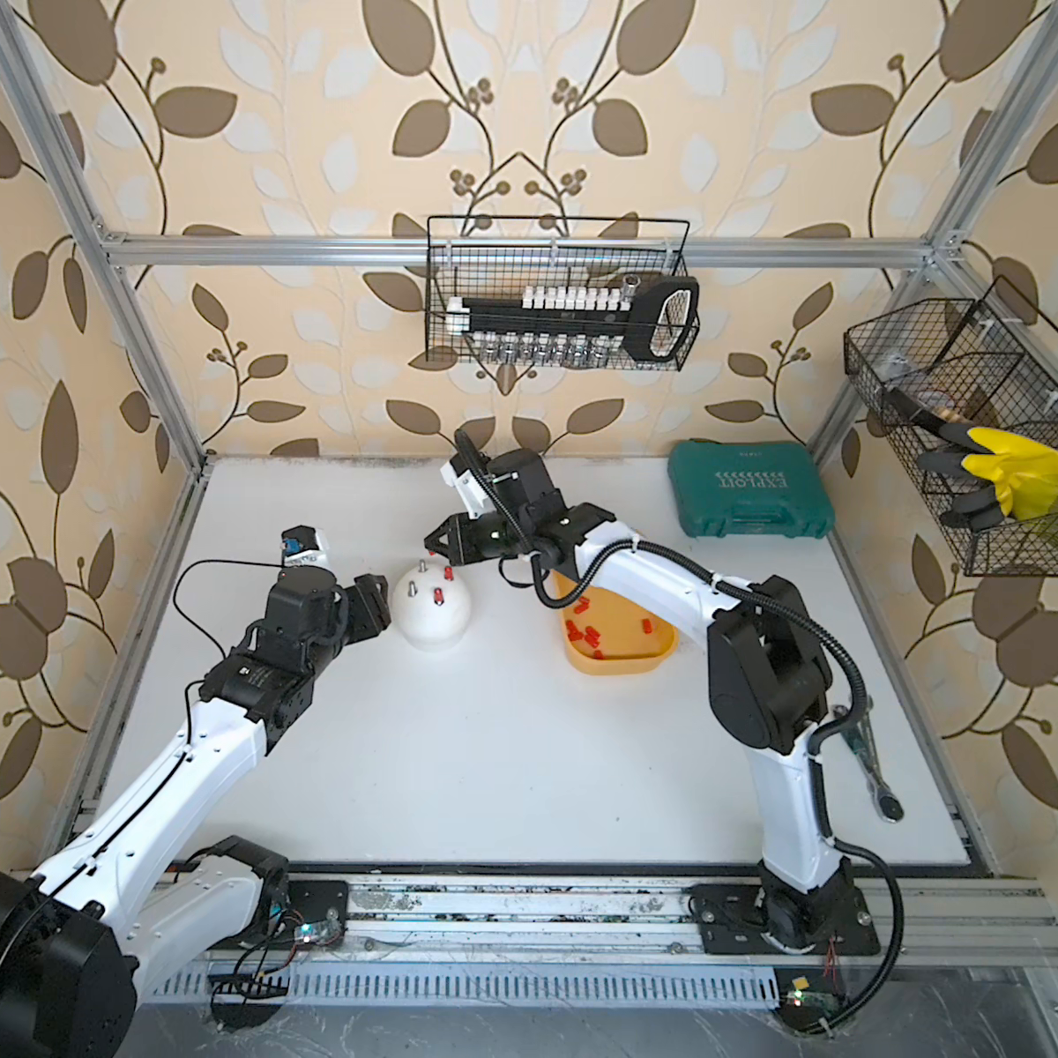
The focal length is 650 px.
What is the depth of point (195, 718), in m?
0.536
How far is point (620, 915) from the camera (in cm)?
76.3
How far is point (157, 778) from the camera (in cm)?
48.8
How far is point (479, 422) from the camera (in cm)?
120.5
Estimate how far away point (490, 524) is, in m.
0.808
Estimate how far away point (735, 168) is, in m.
0.868
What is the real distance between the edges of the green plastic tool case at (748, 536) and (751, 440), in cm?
19.1
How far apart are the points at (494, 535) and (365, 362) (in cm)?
46.8
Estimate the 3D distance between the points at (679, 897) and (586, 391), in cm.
77.6
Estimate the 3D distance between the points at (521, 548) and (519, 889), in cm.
41.0
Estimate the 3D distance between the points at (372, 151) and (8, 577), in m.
0.704
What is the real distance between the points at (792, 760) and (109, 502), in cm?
97.2
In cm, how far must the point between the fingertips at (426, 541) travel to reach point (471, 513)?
11.2
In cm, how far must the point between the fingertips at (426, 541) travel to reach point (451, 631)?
13.4
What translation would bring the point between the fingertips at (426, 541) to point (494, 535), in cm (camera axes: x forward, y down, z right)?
-11.1, -1.1, 9.0
